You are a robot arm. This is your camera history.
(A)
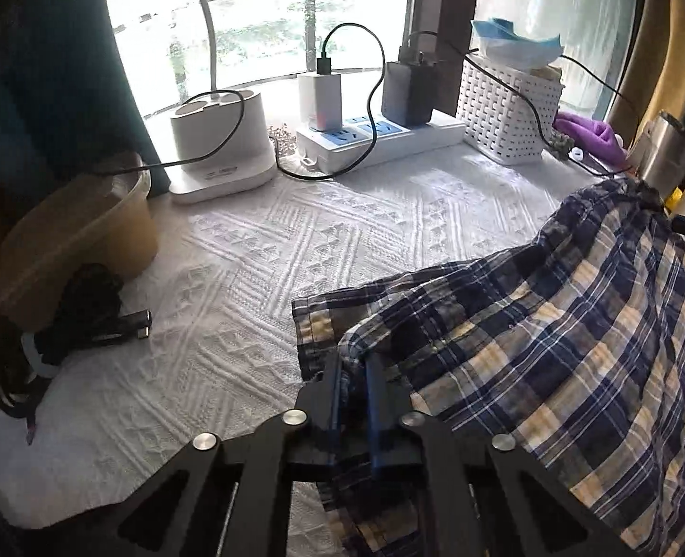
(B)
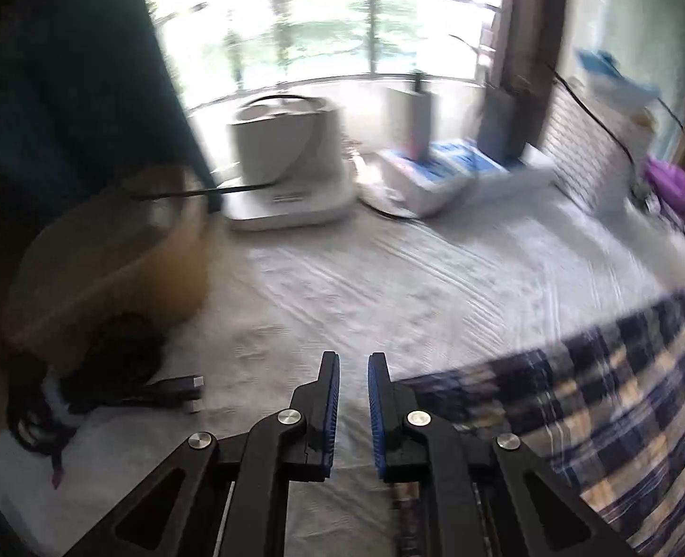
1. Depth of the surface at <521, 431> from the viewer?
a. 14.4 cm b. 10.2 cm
b. 10.2 cm
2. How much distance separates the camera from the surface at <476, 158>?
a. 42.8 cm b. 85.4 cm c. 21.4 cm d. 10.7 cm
c. 21.4 cm
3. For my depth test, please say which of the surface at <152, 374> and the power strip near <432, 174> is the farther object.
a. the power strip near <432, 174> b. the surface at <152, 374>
a. the power strip near <432, 174>
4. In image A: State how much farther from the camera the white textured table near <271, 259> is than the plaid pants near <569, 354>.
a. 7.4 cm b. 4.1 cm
a. 7.4 cm
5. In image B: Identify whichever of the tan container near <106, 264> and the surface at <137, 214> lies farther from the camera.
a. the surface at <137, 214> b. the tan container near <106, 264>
a. the surface at <137, 214>
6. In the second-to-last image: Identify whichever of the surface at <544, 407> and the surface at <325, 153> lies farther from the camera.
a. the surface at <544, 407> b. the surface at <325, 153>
b. the surface at <325, 153>
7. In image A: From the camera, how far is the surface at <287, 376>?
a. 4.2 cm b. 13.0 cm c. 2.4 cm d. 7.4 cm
b. 13.0 cm
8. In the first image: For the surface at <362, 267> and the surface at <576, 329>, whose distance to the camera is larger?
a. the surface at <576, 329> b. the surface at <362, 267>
b. the surface at <362, 267>
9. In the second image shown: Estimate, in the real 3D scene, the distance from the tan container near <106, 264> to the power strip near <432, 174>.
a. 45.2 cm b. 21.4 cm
b. 21.4 cm
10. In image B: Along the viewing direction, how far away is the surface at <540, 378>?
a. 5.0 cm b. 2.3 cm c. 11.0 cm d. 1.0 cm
c. 11.0 cm
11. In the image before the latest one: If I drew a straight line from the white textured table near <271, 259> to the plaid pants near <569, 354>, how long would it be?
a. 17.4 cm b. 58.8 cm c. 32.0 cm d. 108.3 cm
a. 17.4 cm
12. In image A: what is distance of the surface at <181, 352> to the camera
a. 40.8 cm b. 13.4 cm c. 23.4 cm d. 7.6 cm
b. 13.4 cm
